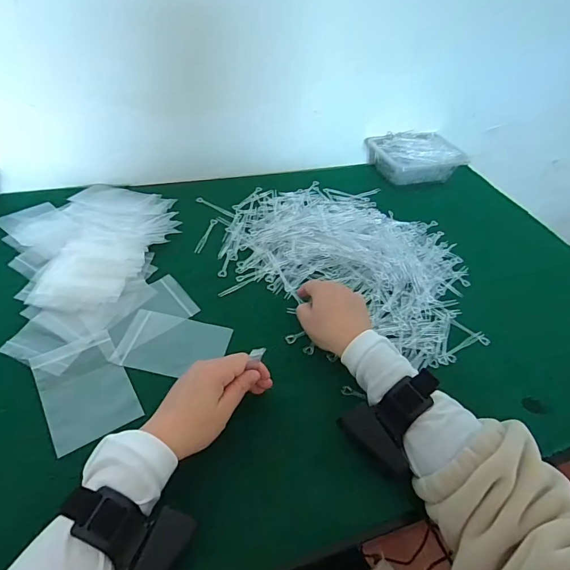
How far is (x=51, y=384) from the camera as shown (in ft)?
1.38

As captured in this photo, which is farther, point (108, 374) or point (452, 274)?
point (452, 274)

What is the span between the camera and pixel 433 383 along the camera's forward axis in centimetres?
39.4

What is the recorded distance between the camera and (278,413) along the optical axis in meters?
0.50

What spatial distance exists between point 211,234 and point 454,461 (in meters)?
0.45

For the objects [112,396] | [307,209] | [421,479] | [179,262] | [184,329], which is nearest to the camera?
[421,479]

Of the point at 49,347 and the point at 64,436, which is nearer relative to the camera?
the point at 64,436

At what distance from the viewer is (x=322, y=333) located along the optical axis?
435 millimetres

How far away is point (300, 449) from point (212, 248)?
30.6cm

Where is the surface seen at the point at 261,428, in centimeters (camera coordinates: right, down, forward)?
(-2.9, 17.9, 49.7)

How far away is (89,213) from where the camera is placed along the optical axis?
60.7 centimetres

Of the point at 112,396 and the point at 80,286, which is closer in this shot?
the point at 112,396

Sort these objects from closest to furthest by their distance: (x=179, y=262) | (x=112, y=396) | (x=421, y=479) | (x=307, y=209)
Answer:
(x=421, y=479)
(x=112, y=396)
(x=179, y=262)
(x=307, y=209)

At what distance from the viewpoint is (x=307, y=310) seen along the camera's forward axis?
18.08 inches

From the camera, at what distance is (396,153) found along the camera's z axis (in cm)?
74.1

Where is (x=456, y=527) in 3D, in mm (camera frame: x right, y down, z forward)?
(140, 198, 325)

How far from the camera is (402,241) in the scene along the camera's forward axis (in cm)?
61.7

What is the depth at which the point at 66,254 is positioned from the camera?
0.53 metres

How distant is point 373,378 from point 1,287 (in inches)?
18.34

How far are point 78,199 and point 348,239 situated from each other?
43.5cm

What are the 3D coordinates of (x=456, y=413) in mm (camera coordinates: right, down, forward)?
(159, 119, 367)

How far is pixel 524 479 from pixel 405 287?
0.29m

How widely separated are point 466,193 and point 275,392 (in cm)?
64.9
